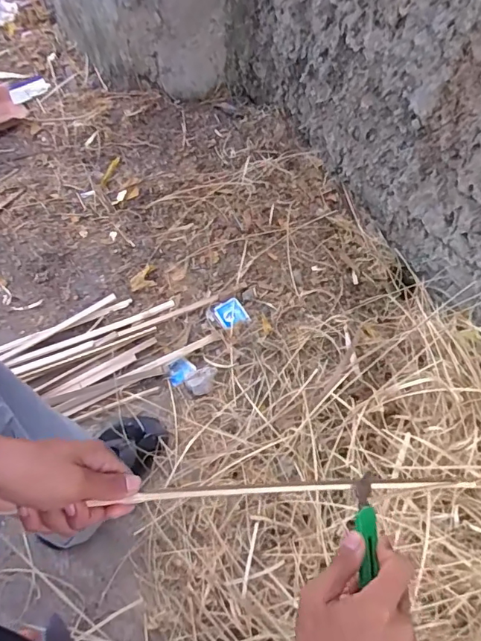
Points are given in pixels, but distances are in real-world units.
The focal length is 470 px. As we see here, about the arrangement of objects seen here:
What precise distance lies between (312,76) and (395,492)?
0.91 m

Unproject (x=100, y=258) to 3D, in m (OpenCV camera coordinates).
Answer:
(-0.323, -0.143, 1.091)

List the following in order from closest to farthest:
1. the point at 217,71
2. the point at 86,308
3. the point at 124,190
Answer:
the point at 86,308 → the point at 124,190 → the point at 217,71

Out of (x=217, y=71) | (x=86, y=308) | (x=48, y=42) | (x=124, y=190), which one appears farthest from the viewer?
(x=48, y=42)

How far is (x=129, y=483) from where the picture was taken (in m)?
0.40

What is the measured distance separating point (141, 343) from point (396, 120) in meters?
0.69

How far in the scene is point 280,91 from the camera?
1.21 metres

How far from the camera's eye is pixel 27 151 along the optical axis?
4.143 ft

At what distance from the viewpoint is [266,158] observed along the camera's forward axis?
3.840ft

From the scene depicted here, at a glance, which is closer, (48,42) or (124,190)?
(124,190)

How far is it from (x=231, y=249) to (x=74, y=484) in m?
0.79

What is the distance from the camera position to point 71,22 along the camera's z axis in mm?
1478

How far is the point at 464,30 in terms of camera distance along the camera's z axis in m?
0.78

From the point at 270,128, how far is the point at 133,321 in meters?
0.60

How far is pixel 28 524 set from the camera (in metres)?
0.38

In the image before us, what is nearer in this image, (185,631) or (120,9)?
(185,631)

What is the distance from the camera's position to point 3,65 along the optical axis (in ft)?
4.77

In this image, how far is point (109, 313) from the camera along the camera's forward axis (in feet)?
3.37

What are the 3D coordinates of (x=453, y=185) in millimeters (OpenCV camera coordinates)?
(409, -260, 914)

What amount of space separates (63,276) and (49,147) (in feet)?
1.35

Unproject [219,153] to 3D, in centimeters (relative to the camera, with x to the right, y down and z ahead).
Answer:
(-5.4, -42.3, 120.2)

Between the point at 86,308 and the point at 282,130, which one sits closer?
the point at 86,308

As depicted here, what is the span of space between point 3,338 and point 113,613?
22.40 inches
